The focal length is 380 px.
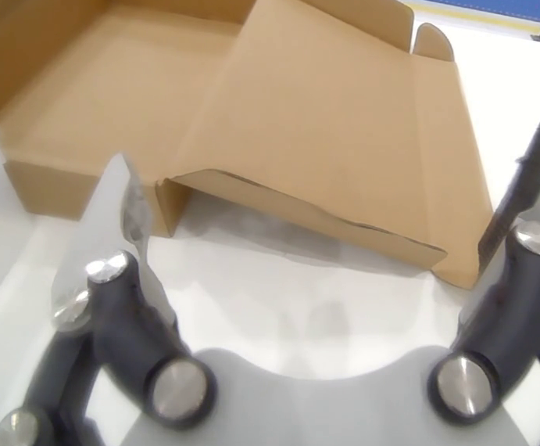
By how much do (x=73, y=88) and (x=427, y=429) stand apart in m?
0.436

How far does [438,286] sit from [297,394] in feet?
0.847

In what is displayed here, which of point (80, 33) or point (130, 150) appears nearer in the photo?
point (130, 150)

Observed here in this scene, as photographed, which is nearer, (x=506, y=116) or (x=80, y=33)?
(x=506, y=116)

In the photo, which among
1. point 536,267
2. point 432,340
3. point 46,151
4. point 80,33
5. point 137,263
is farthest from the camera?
point 80,33

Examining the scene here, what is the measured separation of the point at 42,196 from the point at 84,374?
0.248 metres

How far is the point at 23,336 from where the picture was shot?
274mm

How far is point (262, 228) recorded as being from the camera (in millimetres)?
316

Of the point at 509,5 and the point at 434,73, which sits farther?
the point at 509,5

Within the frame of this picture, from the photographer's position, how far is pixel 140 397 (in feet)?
0.244

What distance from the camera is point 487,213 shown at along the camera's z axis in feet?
1.065

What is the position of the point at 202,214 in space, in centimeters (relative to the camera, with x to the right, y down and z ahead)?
(-5.6, -0.7, 32.0)

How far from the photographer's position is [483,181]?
0.345 metres

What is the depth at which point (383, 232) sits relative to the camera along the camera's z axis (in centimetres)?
24.0

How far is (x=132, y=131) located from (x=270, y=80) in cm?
13.8

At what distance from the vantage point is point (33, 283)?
11.46 inches

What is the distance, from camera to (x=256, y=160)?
28.6 cm

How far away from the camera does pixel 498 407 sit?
5.8 cm

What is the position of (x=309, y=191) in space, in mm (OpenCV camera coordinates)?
(28, -23, 289)

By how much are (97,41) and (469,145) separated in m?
0.441

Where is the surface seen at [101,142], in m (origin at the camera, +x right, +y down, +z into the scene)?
(-0.155, -0.073, 0.357)

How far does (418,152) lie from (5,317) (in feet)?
1.124

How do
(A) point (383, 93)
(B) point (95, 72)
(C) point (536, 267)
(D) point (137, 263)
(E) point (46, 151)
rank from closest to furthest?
(C) point (536, 267)
(D) point (137, 263)
(E) point (46, 151)
(A) point (383, 93)
(B) point (95, 72)
